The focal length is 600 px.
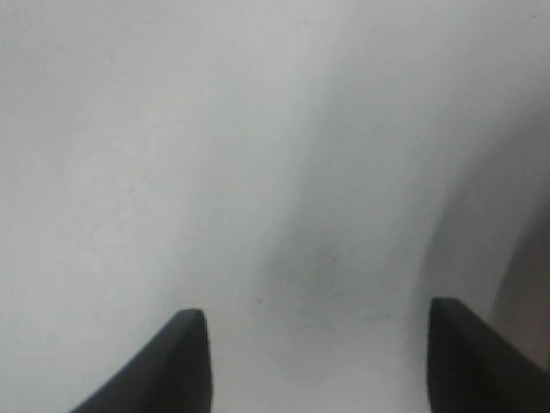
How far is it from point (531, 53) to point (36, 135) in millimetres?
131

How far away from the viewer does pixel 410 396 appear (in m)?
0.17

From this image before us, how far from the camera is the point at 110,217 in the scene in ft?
0.54

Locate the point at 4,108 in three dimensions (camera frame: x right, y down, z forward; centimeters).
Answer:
(-7.0, -2.5, 16.1)

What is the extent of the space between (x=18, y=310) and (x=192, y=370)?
0.08m

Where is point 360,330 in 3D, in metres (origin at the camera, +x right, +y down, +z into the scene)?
(0.024, 0.034, 0.169)

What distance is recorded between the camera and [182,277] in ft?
0.55

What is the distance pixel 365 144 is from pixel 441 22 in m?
0.04

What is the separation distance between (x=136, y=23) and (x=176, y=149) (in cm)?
3.4

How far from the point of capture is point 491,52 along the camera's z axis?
157 millimetres

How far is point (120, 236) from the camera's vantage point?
0.17 m

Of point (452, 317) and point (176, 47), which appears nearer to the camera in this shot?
point (452, 317)

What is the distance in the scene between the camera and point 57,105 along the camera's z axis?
0.16 m

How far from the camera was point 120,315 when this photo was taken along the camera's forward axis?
0.555ft

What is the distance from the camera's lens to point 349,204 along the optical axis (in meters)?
0.16

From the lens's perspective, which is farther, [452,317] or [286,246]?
[286,246]

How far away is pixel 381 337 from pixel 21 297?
0.10 m

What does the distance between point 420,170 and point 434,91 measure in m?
0.02

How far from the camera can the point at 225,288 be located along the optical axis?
168 millimetres

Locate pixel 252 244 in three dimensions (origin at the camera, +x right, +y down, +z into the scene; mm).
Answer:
(-6, 10, 166)

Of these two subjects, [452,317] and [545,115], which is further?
[545,115]
